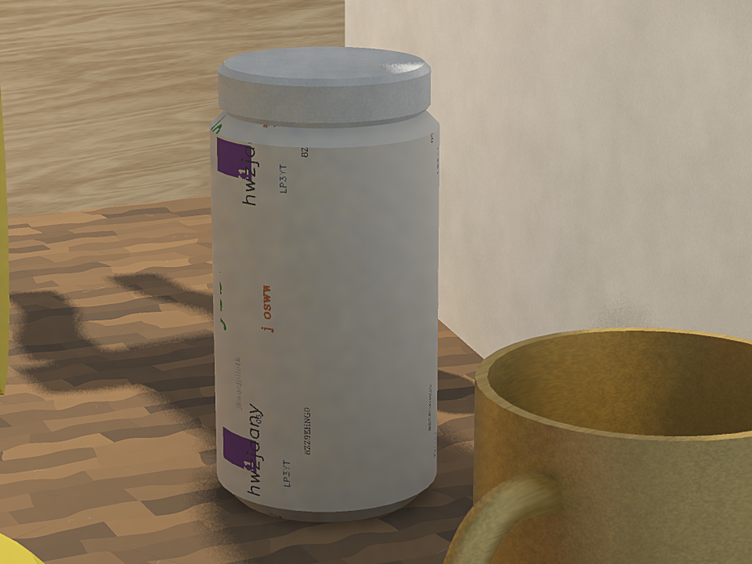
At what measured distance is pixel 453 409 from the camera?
738 mm

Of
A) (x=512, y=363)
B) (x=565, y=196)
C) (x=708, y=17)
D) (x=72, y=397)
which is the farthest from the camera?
(x=72, y=397)

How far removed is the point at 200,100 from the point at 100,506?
406.0 cm

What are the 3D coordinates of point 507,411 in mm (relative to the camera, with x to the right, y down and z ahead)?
(31, 30, 464)

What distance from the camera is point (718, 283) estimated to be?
23.08 inches

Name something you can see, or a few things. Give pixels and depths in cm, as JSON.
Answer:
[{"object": "jar", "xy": [325, 280], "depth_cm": 60.5}]

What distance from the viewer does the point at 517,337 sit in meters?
0.758

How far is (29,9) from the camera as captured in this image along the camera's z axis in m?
4.311

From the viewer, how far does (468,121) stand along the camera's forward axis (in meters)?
0.793

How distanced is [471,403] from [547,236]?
2.85 inches

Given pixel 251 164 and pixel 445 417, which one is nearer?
pixel 251 164

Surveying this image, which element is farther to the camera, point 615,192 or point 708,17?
point 615,192

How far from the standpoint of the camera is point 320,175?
0.596 metres

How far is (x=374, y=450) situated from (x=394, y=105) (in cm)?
10.9

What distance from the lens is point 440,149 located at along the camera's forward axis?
0.831 meters

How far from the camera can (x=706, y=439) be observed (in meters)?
0.445

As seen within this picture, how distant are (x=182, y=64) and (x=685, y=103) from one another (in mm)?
4070

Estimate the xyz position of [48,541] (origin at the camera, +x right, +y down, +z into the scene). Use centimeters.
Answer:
(-10.2, 8.1, 61.7)
